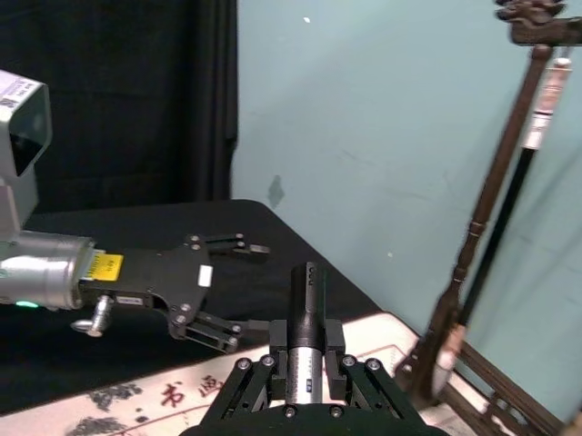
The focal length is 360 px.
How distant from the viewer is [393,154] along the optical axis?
1.504 feet

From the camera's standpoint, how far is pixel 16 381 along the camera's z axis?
32.6 cm

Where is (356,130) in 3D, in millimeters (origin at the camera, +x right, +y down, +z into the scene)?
(96, -126, 514)

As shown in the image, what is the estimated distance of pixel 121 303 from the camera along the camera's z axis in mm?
276

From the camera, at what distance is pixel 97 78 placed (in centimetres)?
69.2

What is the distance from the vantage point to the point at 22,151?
18.9 centimetres

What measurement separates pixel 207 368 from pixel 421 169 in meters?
0.326

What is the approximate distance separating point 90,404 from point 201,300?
152mm

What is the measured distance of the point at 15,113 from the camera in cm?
17.2

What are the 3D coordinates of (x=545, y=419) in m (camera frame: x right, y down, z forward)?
(0.166, 0.130, 0.230)

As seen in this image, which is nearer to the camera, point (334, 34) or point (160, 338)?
point (160, 338)

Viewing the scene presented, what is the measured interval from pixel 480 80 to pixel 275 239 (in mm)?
401

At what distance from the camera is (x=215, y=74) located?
802 mm

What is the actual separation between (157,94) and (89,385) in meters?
0.623

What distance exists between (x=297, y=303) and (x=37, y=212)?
743 millimetres

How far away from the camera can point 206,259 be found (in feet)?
1.000

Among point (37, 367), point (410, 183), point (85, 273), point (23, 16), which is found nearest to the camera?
point (85, 273)

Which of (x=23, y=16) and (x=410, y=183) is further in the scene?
(x=23, y=16)

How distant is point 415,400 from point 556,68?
287 mm

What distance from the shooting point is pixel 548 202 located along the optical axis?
0.311 m

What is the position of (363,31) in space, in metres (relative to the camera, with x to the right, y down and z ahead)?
(0.100, -0.251, 0.478)

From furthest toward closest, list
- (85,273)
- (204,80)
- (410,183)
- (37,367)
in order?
(204,80) > (410,183) > (37,367) > (85,273)

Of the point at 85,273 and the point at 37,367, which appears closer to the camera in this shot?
the point at 85,273
